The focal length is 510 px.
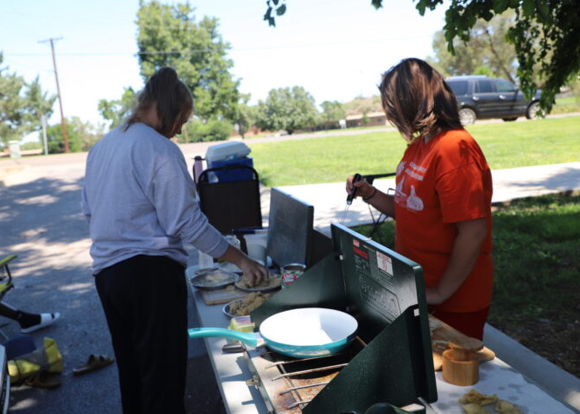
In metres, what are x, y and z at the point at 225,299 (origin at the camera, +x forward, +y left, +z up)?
(2.35, 0.30, -0.43)

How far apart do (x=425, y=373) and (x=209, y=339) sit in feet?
3.30

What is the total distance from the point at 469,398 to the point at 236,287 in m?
1.34

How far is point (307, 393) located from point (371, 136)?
2210 centimetres

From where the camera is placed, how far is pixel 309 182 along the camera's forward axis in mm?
11061

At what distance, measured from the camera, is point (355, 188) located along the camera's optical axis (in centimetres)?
244

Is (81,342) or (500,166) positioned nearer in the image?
(81,342)

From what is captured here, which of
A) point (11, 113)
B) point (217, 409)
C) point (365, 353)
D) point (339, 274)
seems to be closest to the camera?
point (365, 353)

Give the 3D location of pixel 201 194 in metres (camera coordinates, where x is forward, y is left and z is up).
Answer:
(3.92, 0.68, 0.10)

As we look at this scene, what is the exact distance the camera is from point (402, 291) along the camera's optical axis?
1.23 metres

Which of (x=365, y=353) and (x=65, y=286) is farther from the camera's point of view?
(x=65, y=286)

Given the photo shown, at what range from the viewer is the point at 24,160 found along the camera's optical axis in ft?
78.8

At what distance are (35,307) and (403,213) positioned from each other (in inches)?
183

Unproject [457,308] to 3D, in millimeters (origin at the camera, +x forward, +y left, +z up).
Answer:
(1981, -652, -397)

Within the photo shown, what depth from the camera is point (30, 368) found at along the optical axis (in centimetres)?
372

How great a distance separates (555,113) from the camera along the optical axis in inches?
1039

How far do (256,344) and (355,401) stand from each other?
49 centimetres

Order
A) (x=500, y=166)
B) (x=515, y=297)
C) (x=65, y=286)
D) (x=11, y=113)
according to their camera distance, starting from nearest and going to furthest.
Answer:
(x=515, y=297) < (x=65, y=286) < (x=500, y=166) < (x=11, y=113)

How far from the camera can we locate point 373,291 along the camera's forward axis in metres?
1.44

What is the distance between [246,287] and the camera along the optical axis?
238 centimetres

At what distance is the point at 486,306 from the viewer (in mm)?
2021

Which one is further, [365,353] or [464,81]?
[464,81]

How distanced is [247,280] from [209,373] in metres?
1.67
